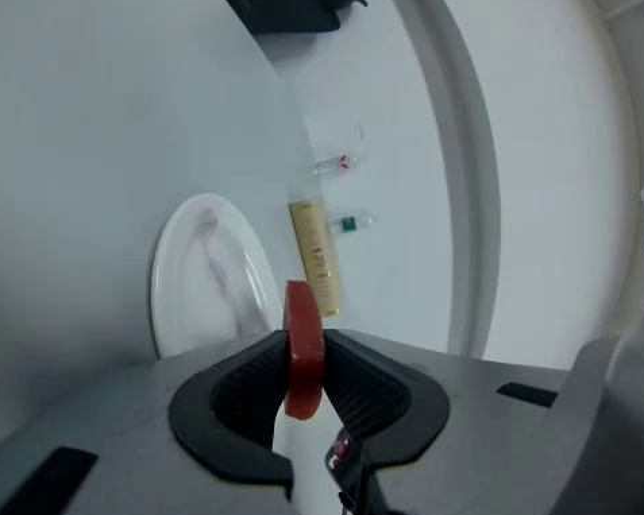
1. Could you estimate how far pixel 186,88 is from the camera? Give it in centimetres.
About 10.2 cm
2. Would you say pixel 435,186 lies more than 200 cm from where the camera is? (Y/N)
N
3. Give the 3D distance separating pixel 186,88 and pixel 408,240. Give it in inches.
About 38.3 in
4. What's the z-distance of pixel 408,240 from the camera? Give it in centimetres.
About 93.2 cm
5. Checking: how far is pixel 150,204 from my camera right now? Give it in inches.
About 3.0 in
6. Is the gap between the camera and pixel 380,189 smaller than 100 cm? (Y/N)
Y
